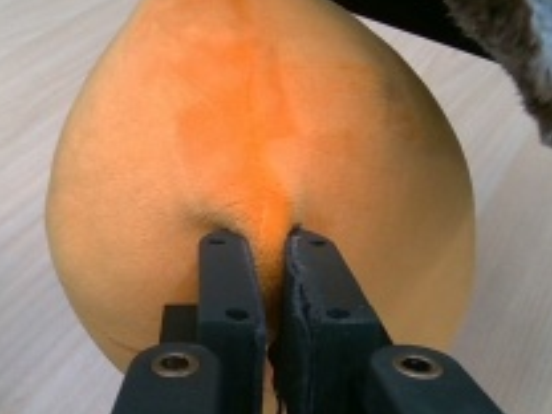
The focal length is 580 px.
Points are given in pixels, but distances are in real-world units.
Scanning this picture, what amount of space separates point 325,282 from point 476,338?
17.4 cm

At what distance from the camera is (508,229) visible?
11.34 inches

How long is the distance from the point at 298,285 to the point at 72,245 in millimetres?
70

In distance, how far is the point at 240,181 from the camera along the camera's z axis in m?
0.121

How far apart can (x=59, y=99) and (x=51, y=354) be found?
16.9 centimetres

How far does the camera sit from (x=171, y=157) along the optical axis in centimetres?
12.5

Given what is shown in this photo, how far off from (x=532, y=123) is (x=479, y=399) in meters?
0.314

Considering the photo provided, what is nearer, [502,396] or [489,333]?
[502,396]

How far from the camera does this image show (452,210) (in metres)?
0.154

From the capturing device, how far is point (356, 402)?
0.079 meters

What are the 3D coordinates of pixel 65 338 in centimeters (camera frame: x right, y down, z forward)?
(-8.5, 5.3, 22.0)

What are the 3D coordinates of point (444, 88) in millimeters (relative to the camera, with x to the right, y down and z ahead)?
(100, -71, 366)

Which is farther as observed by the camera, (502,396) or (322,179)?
(502,396)

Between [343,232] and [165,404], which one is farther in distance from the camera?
[343,232]

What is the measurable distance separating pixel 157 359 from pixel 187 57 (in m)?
0.087

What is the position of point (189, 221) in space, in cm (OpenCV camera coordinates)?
(-1.9, 0.3, 12.1)

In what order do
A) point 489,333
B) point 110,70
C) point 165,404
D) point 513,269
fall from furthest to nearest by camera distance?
point 513,269, point 489,333, point 110,70, point 165,404

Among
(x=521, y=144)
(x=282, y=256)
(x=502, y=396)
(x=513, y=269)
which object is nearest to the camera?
(x=282, y=256)

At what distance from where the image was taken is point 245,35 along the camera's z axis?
14.2cm

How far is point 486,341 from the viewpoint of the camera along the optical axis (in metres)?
0.242

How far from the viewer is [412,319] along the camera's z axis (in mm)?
150

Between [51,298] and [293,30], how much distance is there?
0.511 feet

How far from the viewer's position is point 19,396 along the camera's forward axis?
20.1 cm
